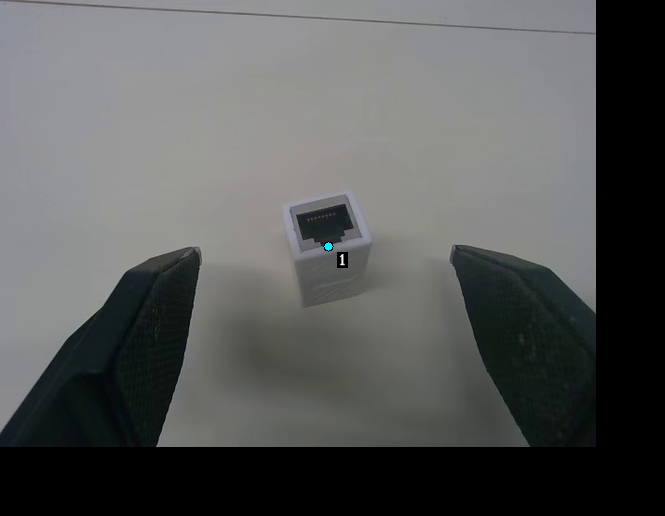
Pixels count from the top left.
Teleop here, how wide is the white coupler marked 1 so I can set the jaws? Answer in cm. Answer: 2.0 cm
